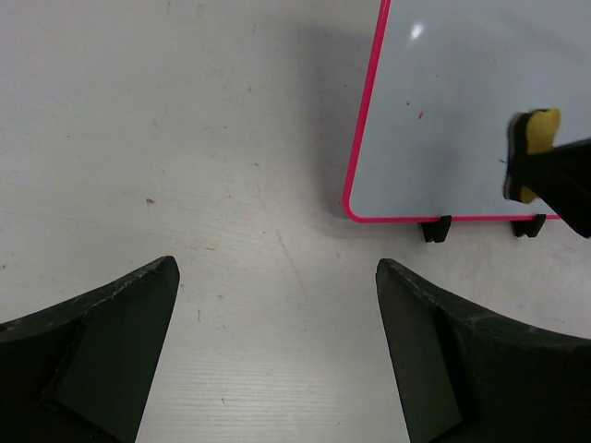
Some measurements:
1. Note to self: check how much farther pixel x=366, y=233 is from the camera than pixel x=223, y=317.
Estimated 6.2 centimeters.
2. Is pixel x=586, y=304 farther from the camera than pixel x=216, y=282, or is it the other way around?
It's pixel x=586, y=304.
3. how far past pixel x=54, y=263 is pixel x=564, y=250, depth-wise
Depth difference is 19.3 centimeters.
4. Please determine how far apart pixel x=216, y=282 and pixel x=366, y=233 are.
That's roughly 16.4 centimeters.
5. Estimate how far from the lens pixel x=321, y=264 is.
Its depth is about 36.2 centimeters.
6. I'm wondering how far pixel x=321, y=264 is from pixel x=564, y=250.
Around 35.8 centimeters, point to point.
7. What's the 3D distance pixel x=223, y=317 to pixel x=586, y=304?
That's roughly 48.1 centimeters.
